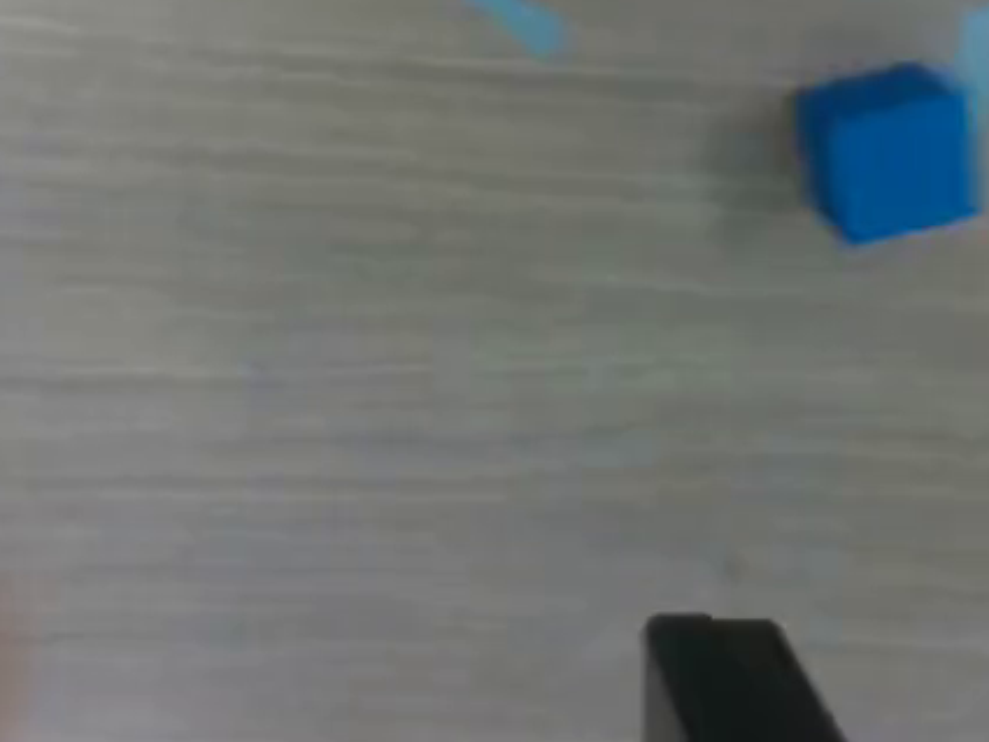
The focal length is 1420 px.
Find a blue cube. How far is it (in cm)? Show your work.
Pixel: (885, 136)
Edges: (809, 171), (972, 132)
Size in pixels = sqrt((972 - 809)**2 + (171 - 132)**2) = 168 px
Physical size ~ 3.1 cm
Depth = focal length * physical size / size in pixels = 1420 * 3.1 / 168 = 26.2 cm
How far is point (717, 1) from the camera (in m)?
0.280
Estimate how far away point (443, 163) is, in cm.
29.1
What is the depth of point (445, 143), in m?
0.289
